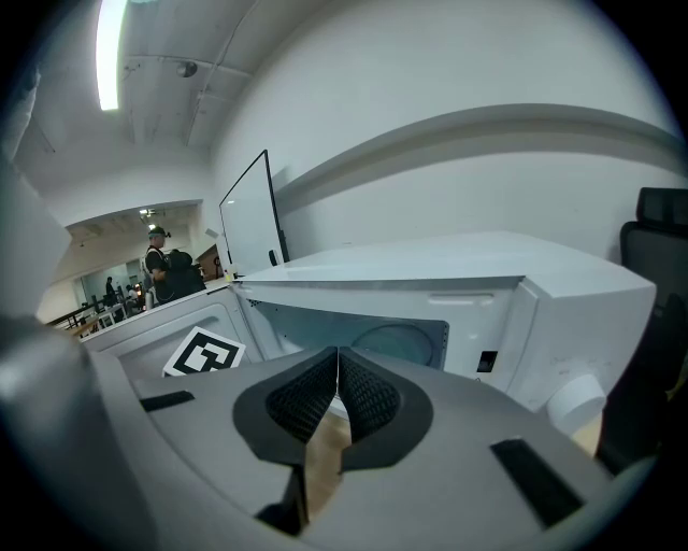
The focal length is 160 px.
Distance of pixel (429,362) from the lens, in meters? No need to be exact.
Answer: roughly 0.26 meters
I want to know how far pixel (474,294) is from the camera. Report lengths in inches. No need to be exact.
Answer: roughly 3 inches
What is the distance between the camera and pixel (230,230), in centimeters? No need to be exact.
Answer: roughly 148 centimeters
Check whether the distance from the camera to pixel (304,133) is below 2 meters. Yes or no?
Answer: yes
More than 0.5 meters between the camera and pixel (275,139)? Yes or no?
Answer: yes
